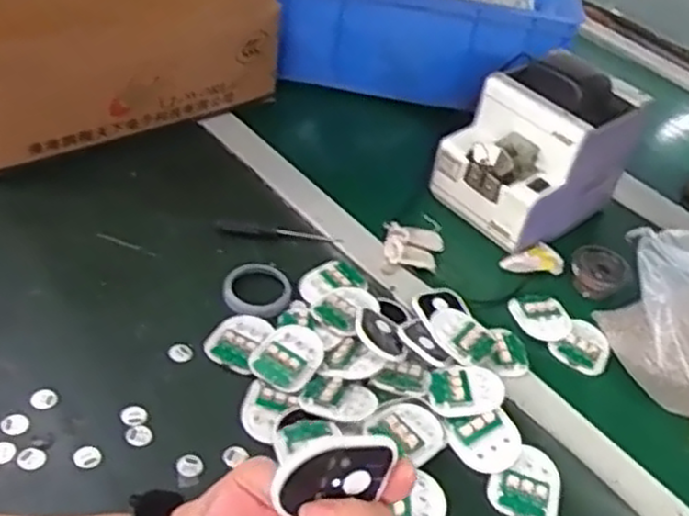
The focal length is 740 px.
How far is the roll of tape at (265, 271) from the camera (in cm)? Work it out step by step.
Opposite edges: (221, 290), (292, 290)
Actual size ~ 6.3 cm
Size in the image = 292 - 221 = 71 px
Depth = focal length * actual size / size in the image = 740 * 6.3 / 71 = 65.7 cm
